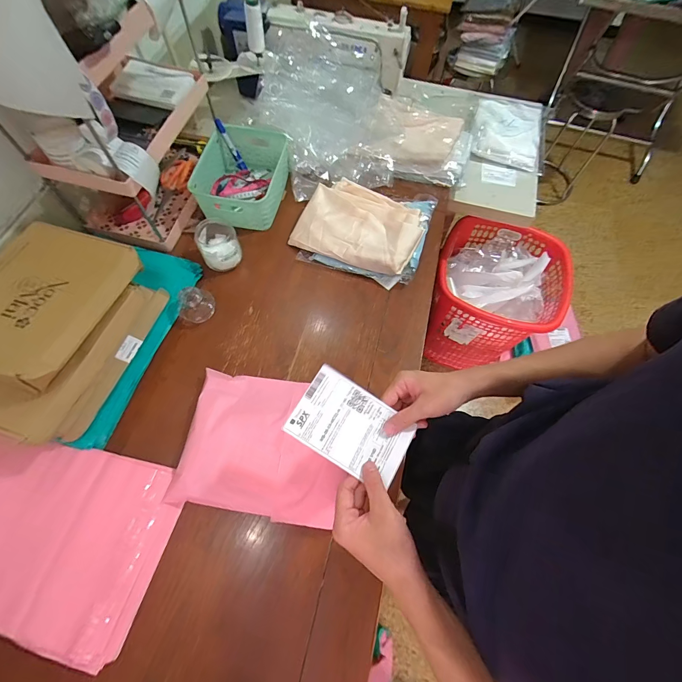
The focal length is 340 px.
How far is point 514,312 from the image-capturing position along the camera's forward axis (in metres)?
1.146

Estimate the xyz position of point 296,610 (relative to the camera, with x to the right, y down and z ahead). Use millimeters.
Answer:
(-69, 422, 528)

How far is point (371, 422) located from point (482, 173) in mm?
940

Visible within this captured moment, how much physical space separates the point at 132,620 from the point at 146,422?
1.026 feet

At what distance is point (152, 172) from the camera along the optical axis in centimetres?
68.5

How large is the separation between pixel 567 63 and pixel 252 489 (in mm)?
2828

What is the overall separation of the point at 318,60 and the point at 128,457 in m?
1.052

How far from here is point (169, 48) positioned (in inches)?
34.50

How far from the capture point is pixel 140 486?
1.916ft

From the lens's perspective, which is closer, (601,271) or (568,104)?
(568,104)

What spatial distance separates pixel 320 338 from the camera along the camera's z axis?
73.3 centimetres

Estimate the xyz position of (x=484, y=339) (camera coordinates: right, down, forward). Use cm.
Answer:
(50.8, -0.5, 119.4)

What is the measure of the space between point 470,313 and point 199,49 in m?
1.070

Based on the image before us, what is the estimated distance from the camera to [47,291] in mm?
599

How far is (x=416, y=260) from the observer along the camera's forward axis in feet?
2.646

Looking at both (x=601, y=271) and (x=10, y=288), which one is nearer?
(x=10, y=288)

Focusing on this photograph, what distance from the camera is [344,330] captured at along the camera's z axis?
744 mm

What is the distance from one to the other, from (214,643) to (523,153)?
1347mm

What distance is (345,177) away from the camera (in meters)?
0.898

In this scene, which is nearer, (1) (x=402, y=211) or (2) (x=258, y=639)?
(2) (x=258, y=639)

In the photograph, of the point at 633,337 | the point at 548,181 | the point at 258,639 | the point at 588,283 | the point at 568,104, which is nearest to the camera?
the point at 633,337

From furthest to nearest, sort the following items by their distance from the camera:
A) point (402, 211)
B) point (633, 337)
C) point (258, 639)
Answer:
1. point (402, 211)
2. point (258, 639)
3. point (633, 337)

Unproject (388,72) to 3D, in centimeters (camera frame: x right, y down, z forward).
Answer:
(13.8, -78.6, 98.5)
